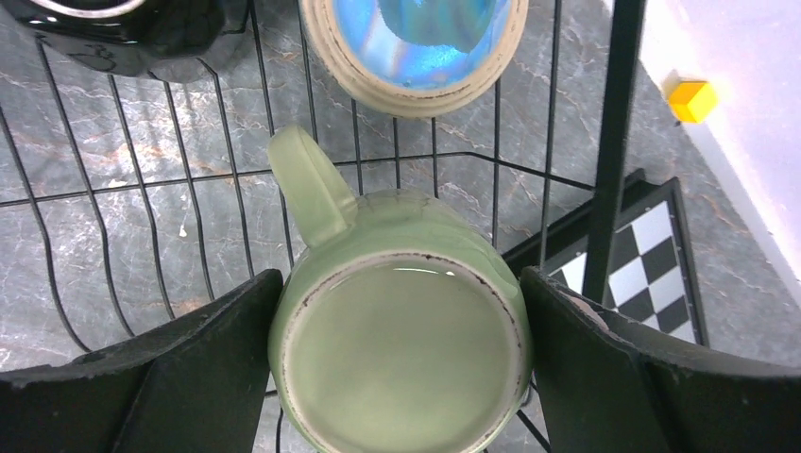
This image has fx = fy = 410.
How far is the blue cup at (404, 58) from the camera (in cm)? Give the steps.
Real size ~ 7.0 cm
Opposite edges: (321, 58), (510, 58)
Size in pixels = 510 - 321 = 189 px
Depth = focal length * real size / size in pixels = 410 * 7.0 / 189 = 15.2 cm
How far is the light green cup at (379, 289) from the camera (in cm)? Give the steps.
Real size ~ 6.6 cm
Opposite edges: (284, 289), (519, 289)
Size in pixels = 519 - 284 = 235 px
Depth = focal length * real size / size in pixels = 410 * 6.6 / 235 = 11.5 cm
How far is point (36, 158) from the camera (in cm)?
23.8
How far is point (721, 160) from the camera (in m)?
0.395
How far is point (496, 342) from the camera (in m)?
0.112
